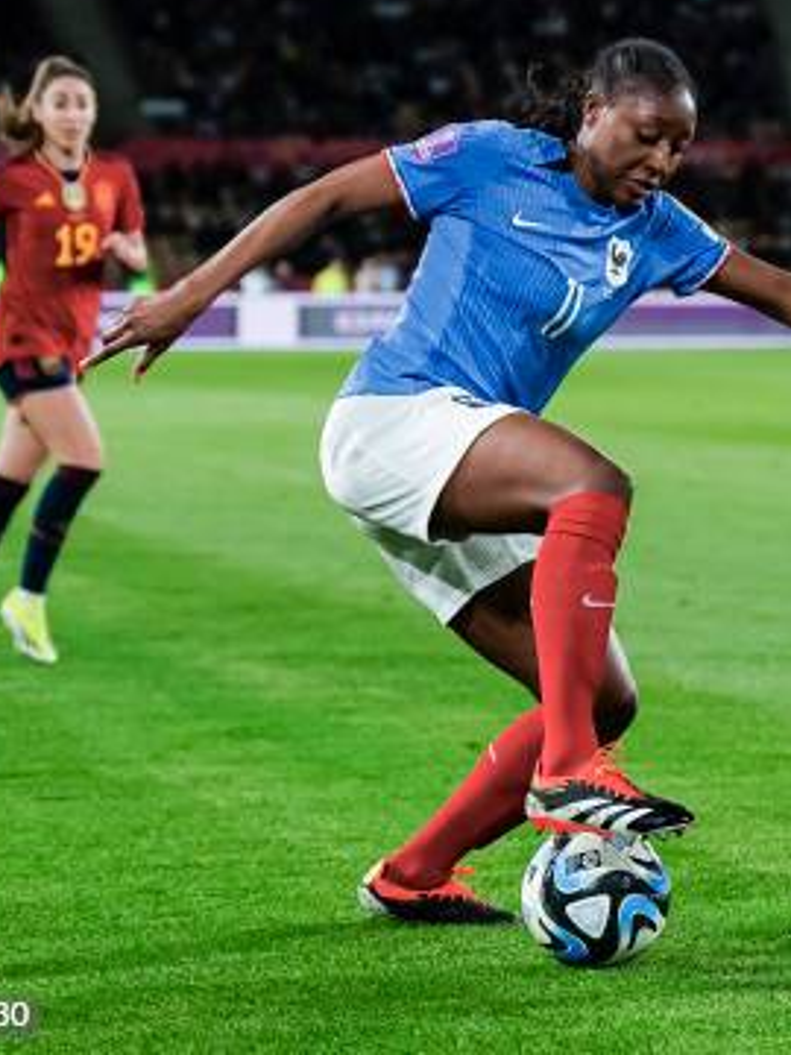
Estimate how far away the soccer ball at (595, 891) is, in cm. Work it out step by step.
Edges: (520, 899), (670, 899)
Actual size ≈ 30.4 cm
Size in the image = 670 − 520 = 150 px
Focal length ≈ 6200 px
Depth = focal length × actual size / size in the image = 6200 × 30.4 / 150 = 1256.5 cm
